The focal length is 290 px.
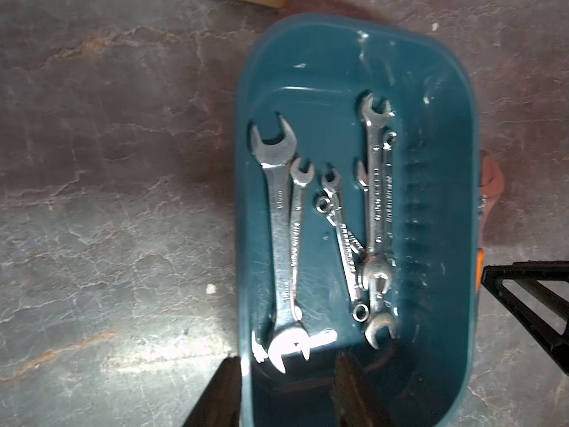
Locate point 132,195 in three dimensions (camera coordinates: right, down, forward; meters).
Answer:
(-0.098, -0.011, 0.187)

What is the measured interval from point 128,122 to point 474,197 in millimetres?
234

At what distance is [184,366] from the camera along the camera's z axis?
0.204m

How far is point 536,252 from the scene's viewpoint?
322mm

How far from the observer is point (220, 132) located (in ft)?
0.664

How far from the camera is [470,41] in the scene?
273mm

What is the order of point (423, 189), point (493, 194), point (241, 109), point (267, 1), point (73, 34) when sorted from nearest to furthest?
point (241, 109) < point (73, 34) < point (267, 1) < point (423, 189) < point (493, 194)

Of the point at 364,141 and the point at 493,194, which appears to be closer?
the point at 364,141

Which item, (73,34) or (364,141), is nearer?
(73,34)

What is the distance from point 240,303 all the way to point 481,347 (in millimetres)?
291

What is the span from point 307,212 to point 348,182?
1.67 inches

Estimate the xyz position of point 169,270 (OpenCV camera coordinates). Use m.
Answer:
(-0.078, 0.036, 0.197)

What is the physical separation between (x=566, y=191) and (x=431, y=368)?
0.281m

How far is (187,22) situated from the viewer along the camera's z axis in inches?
7.51

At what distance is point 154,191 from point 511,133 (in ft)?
1.148

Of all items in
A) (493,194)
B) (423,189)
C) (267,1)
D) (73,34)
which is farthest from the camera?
(493,194)

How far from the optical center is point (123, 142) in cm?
18.3

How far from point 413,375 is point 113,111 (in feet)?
0.924

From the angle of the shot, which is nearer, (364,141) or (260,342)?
(260,342)

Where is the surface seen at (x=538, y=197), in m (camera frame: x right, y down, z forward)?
(0.286, -0.017, 0.318)

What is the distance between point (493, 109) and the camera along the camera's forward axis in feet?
0.945

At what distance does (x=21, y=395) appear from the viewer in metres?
0.175

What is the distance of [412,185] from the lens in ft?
0.790
